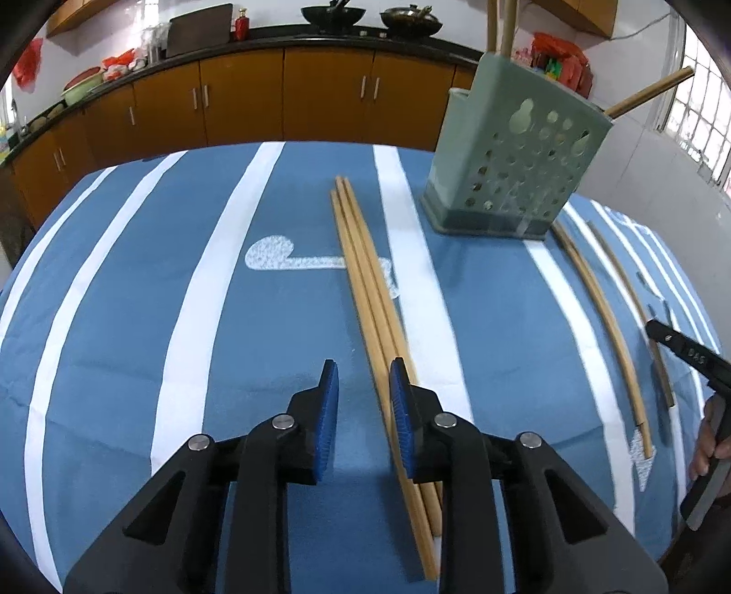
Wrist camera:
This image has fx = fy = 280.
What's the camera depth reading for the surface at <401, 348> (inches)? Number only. 5.6
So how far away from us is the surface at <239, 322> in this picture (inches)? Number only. 5.7
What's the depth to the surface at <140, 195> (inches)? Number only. 8.3
